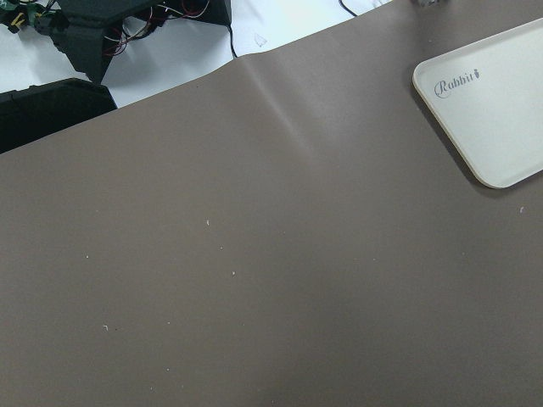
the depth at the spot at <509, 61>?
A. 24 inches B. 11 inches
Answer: A. 24 inches
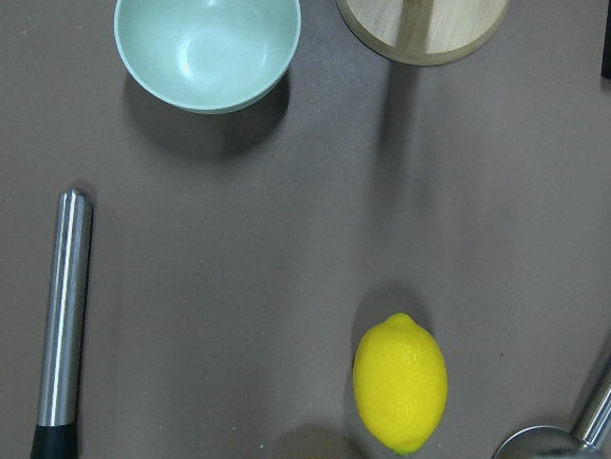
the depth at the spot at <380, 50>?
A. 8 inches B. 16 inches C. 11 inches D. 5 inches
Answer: B. 16 inches
